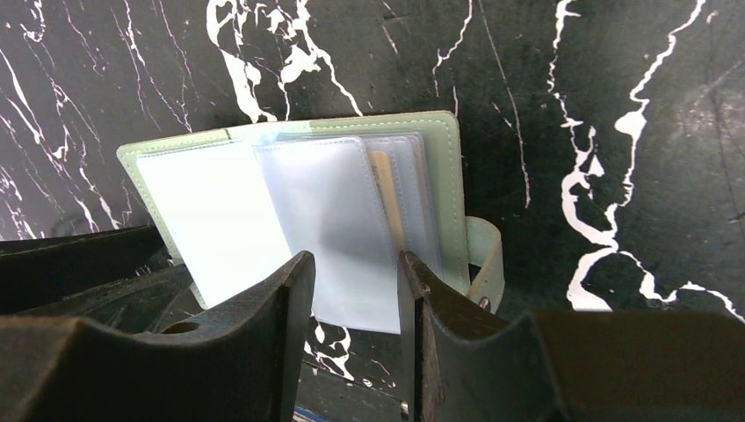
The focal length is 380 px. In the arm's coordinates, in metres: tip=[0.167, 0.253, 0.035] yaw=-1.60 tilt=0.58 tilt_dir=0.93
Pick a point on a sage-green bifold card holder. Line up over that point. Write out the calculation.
Sage-green bifold card holder: pixel (340, 188)
Going straight down, the gripper lands at: (363, 248)
Error right in the image ≈ -0.009 m
Error up in the image ≈ 0.026 m
Image right, in the arm's axes = (cos(yaw), sin(yaw)) = (cos(-1.60), sin(-1.60)) = (-0.029, -1.000)
Image up, in the arm's axes = (-sin(yaw), cos(yaw)) = (1.000, -0.029)
Move = error right × image right + error up × image up = -0.009 × (-0.029, -1.000) + 0.026 × (1.000, -0.029) = (0.026, 0.008) m
Target = tip + move = (0.167, 0.253) + (0.026, 0.008) = (0.193, 0.261) m
Distance to move = √(0.026² + 0.008²) = 0.027 m
Lined up before moving (within 0.02 m)? 0.027 ≥ 0.02, so no
